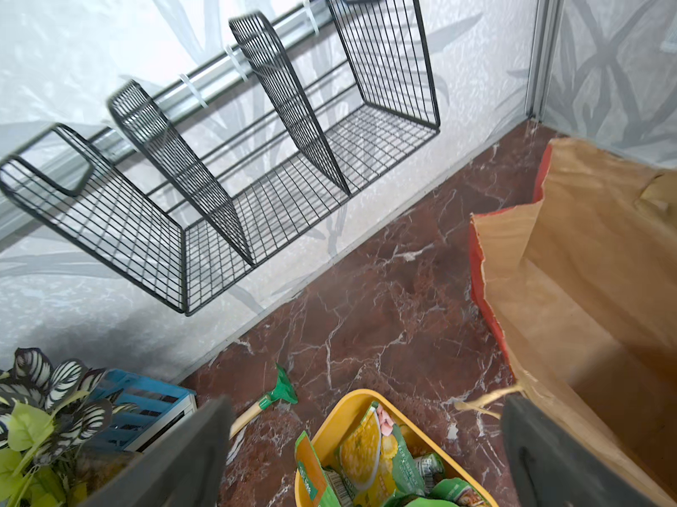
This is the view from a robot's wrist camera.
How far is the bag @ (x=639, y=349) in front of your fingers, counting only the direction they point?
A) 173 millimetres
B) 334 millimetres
A) 173 millimetres

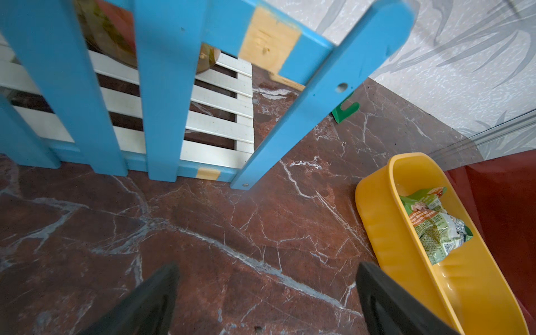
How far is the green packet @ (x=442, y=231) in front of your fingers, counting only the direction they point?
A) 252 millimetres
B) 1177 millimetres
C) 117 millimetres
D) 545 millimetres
C) 117 millimetres

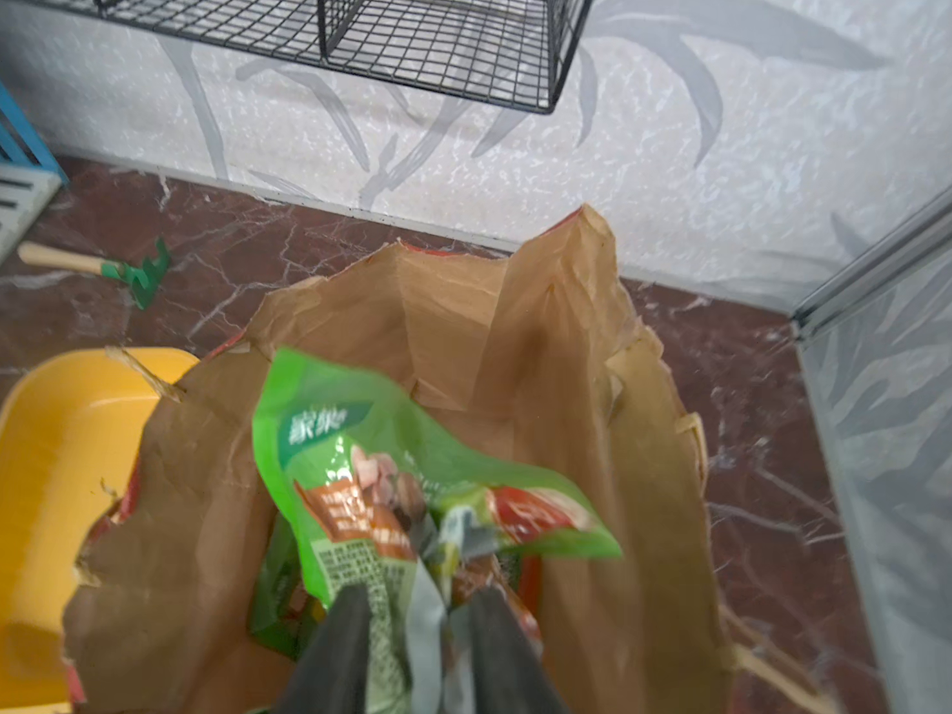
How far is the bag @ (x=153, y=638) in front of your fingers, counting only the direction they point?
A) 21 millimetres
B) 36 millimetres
B) 36 millimetres

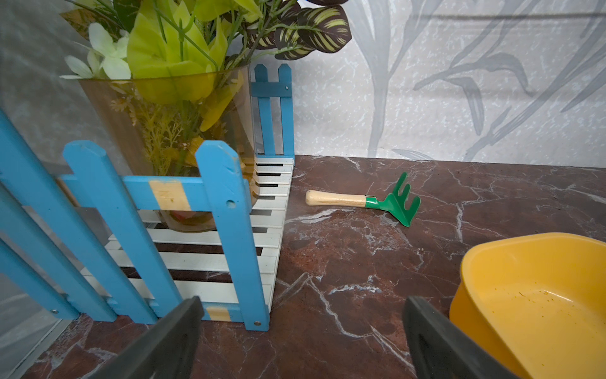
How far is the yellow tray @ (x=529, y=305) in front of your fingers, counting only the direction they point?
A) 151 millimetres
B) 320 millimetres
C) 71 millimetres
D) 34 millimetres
C) 71 millimetres

